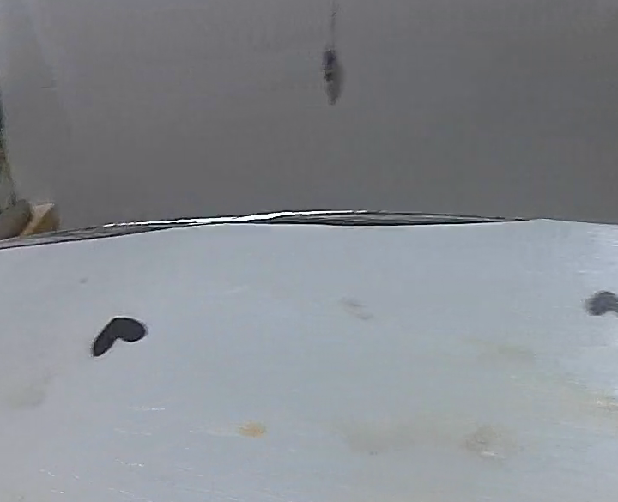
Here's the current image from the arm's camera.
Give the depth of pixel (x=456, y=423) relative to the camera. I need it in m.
0.247 metres
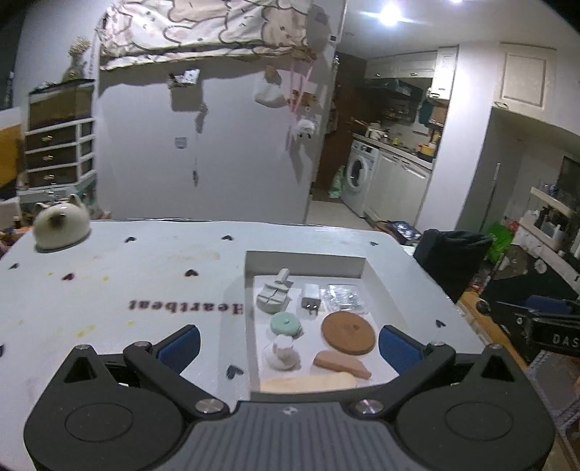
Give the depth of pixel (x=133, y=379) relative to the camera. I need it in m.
0.081 metres
